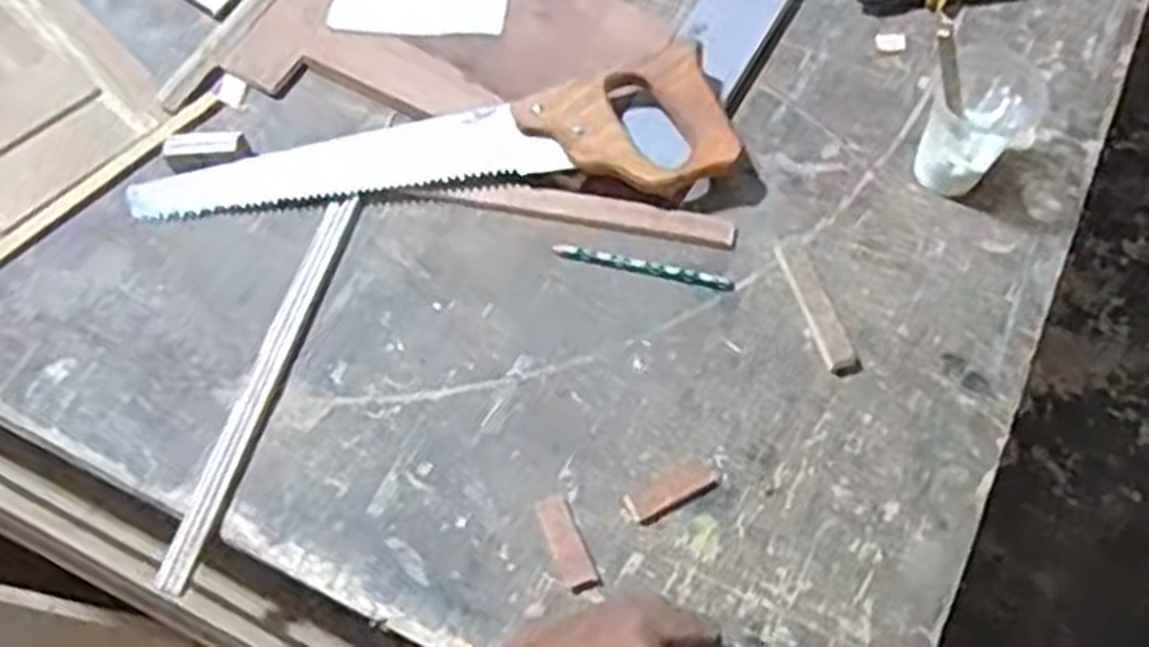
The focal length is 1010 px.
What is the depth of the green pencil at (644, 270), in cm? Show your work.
Edges: (552, 247), (734, 286)
True span across the view: about 12.9 cm
Span in the image = sqrt((734 - 552)^2 + (286 - 247)^2) = 186 px
Depth = focal length * true span / span in the image = 1010 * 12.9 / 186 = 70.0 cm
